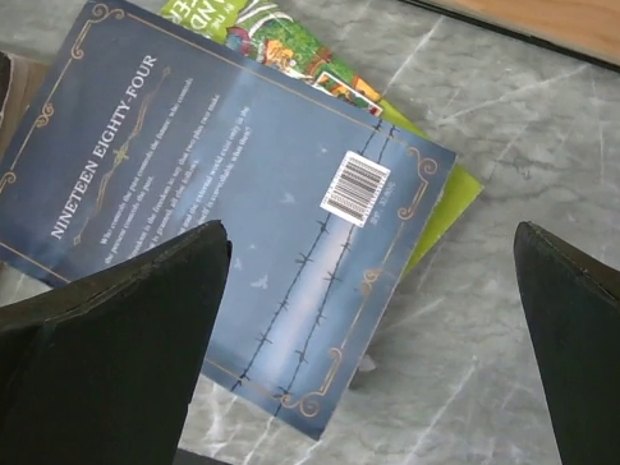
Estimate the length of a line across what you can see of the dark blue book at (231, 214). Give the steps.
Actual size ≈ 21.0 cm
Edges: (28, 107), (388, 298)
Apparent size = √((388 − 28)² + (298 − 107)²) = 408 px
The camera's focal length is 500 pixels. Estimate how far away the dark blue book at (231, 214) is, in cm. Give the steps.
Distance from the camera = focal length × actual size / apparent size = 500 × 21.0 / 408 = 25.7 cm
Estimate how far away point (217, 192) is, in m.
0.246
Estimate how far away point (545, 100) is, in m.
0.282
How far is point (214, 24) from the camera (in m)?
0.274
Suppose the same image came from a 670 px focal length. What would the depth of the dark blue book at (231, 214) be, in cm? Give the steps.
Distance from the camera = focal length × actual size / apparent size = 670 × 21.0 / 408 = 34.5 cm
